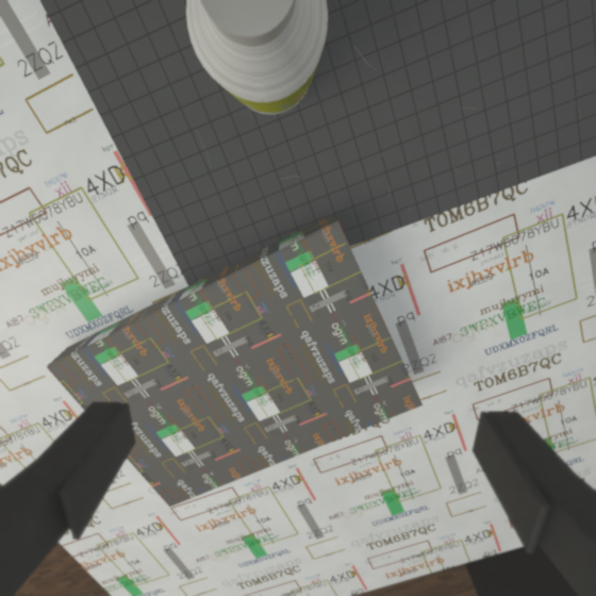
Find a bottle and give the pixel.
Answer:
(260, 59)

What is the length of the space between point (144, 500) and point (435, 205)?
0.38m

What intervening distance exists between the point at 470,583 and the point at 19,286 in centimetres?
242.0

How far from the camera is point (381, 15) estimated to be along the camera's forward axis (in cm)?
23.4

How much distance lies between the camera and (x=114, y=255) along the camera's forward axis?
28.9 cm

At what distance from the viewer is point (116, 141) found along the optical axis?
25.8cm

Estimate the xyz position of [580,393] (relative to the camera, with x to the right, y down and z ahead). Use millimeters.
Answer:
(253, 85, 344)

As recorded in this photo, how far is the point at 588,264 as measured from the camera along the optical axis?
298mm

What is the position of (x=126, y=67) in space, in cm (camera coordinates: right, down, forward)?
(-10.8, -14.5, 24.2)

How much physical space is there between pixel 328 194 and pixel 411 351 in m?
0.15

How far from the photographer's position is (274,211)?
277 millimetres

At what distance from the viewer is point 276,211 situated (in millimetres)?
277

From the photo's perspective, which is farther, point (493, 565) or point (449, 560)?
point (493, 565)

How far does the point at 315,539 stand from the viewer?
409 mm

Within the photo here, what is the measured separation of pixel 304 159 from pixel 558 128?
0.17 m

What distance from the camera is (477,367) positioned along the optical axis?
33.2cm

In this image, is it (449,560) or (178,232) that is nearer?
(178,232)

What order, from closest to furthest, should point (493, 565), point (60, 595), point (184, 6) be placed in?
point (184, 6), point (493, 565), point (60, 595)

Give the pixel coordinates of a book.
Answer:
[246, 365]
